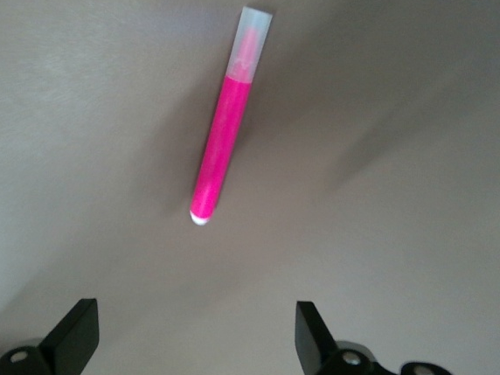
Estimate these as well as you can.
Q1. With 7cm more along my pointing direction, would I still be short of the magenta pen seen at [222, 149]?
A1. no

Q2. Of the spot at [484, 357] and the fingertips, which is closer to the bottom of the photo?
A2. The spot at [484, 357] is nearer the bottom of the photo than the fingertips.

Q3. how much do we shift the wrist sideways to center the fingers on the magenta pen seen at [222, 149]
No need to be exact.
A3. Estimate: 0.01m to the right.

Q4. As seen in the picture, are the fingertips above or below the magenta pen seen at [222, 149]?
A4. In the picture, the fingertips are below the magenta pen seen at [222, 149].

